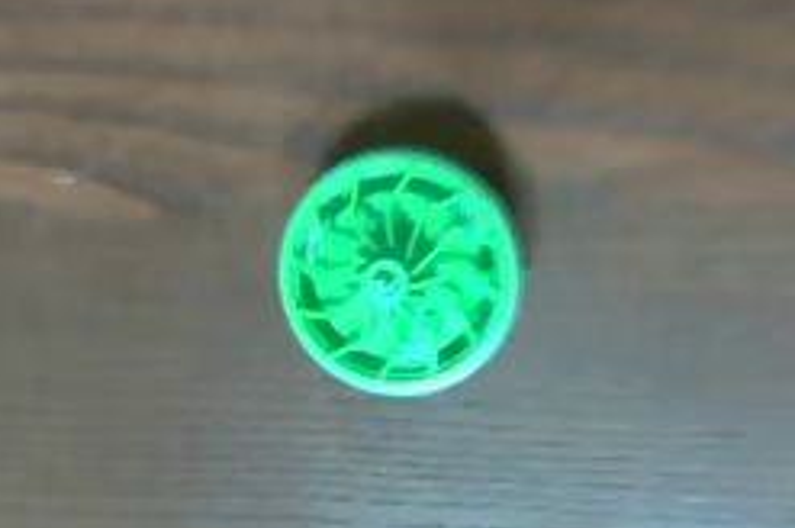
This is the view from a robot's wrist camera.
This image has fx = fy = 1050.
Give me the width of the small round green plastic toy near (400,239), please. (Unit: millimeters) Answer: 51 millimeters
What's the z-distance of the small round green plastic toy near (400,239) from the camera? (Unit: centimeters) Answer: Around 21.7 centimeters.
